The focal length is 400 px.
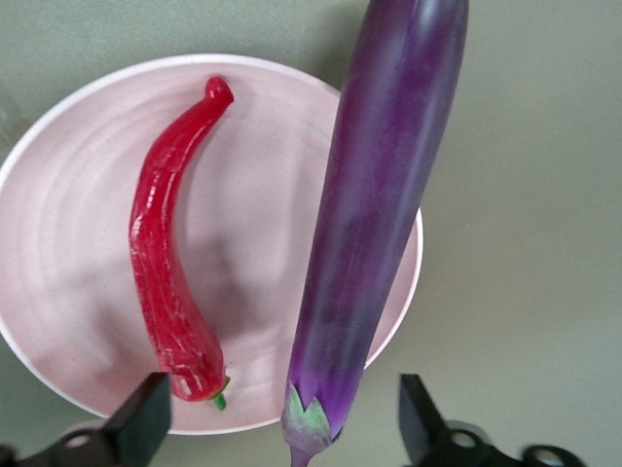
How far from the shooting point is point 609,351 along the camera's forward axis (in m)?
0.33

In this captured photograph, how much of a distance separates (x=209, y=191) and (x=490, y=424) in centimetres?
30.1

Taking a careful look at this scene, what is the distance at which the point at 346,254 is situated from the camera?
14.1 centimetres

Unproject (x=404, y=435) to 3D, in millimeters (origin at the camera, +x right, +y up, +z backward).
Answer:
(33, -72, -141)

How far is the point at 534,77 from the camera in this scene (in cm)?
21.7

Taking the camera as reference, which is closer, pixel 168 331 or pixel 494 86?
pixel 168 331

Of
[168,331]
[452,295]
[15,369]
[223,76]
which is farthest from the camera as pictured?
[452,295]

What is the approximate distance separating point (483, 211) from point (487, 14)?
0.11 meters

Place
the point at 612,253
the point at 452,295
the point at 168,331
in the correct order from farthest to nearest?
the point at 612,253, the point at 452,295, the point at 168,331

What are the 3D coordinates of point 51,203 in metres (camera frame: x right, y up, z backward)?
(-0.111, 0.013, -0.169)

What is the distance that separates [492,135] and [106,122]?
0.648 ft

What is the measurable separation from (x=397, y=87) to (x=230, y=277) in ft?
0.44

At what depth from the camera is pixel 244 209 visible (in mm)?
199

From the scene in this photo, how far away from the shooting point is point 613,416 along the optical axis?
373 millimetres

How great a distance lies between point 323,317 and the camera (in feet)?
0.51

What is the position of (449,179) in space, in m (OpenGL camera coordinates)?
(0.080, 0.031, -0.229)

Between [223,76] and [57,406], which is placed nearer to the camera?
[223,76]

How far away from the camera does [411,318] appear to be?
0.861 feet

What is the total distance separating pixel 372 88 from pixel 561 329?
282 millimetres

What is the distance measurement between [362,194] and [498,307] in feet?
0.65

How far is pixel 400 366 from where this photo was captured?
27.8 cm

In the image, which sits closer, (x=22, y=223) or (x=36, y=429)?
(x=22, y=223)

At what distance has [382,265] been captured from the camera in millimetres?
144
